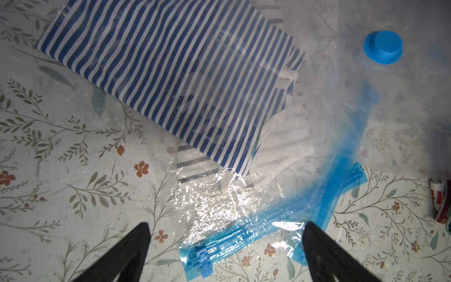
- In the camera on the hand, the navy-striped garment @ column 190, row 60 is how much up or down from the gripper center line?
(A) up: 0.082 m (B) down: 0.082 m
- A
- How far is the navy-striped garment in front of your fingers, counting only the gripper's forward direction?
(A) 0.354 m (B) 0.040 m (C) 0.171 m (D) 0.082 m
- C
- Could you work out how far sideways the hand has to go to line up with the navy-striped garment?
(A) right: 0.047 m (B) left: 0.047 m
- B
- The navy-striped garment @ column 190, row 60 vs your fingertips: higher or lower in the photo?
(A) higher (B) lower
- A
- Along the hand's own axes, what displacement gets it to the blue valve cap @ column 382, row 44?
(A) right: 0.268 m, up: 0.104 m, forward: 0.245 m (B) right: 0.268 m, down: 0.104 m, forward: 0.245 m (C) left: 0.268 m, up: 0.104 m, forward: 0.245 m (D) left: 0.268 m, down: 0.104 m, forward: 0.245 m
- A
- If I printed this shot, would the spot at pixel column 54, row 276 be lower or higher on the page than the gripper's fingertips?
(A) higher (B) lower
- B
